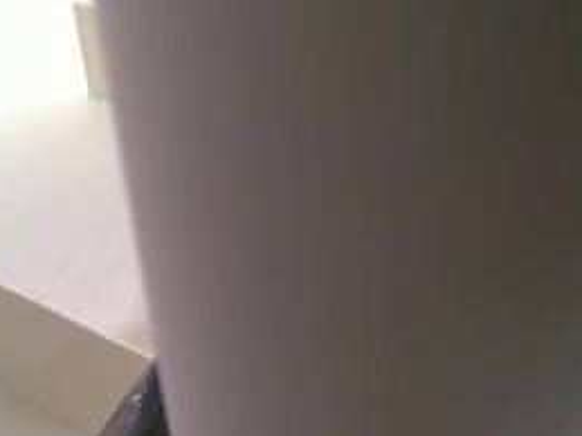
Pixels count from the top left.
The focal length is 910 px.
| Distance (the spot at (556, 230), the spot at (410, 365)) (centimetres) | 1 |
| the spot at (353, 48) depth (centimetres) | 4 |
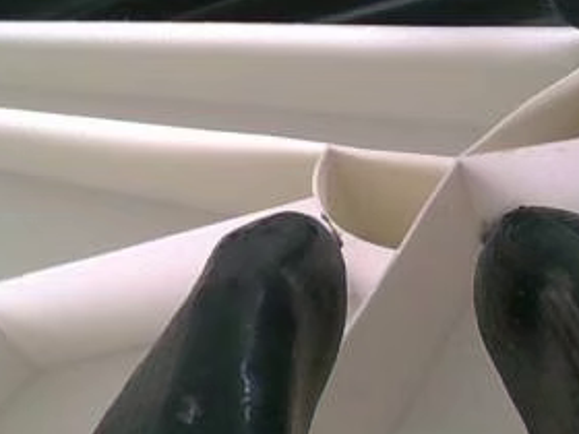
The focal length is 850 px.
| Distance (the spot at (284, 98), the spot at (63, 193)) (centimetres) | 8 |
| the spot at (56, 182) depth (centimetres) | 29 |
